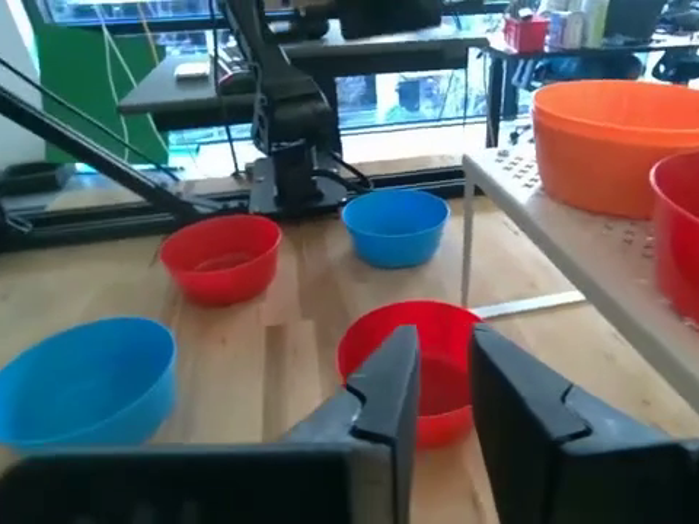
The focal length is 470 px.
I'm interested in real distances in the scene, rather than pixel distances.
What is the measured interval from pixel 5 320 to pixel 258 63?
37.6 centimetres

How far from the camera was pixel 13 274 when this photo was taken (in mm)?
573

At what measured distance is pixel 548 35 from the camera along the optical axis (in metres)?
2.061

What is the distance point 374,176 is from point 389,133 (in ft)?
9.117

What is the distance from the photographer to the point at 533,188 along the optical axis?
0.947 feet

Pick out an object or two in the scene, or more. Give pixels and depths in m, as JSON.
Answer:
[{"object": "red bowl", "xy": [443, 370], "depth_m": 0.373}]

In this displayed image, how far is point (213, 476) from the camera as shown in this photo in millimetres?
36

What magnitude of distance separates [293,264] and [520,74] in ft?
8.553

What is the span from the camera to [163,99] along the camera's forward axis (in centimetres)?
101.7

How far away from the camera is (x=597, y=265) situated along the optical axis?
20.9 centimetres

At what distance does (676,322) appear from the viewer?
0.558ft

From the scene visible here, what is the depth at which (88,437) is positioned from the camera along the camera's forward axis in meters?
0.306

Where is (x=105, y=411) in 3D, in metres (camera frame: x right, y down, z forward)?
(-0.183, 0.113, 0.377)

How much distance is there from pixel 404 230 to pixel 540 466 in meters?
0.509

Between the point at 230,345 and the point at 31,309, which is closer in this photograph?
the point at 230,345

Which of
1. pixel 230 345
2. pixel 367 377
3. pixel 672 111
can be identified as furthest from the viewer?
pixel 230 345

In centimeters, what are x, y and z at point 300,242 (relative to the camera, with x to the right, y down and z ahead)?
(-5.7, -2.4, 58.1)
